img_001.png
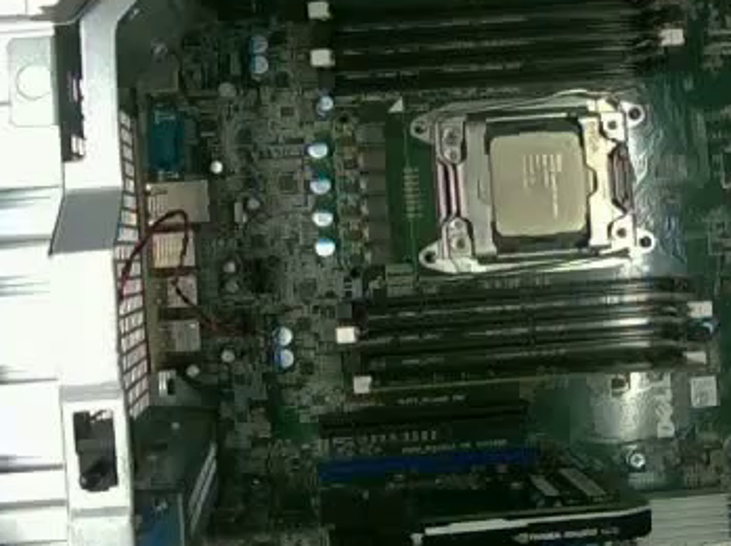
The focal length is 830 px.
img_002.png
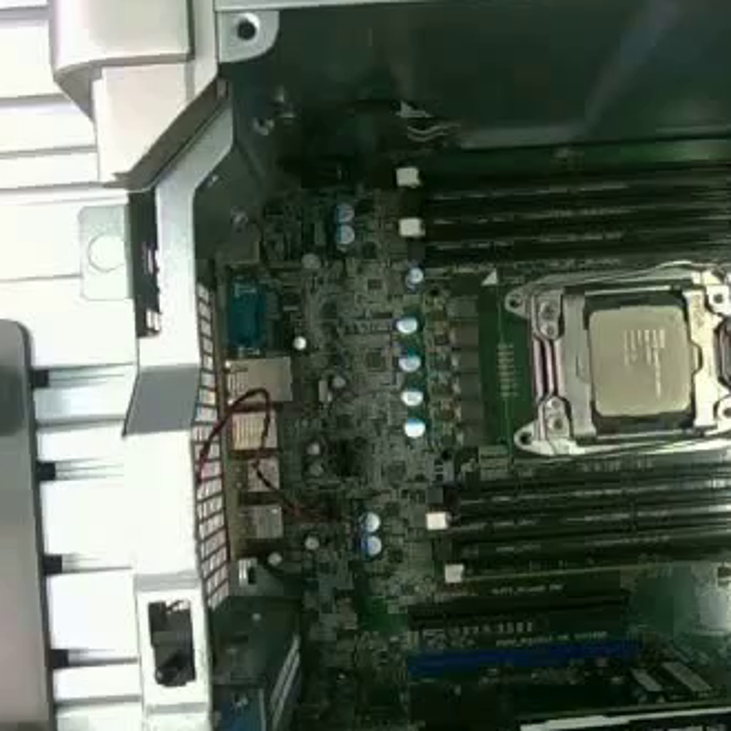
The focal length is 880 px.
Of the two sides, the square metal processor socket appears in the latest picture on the right.
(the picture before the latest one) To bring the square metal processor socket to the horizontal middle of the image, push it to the left.
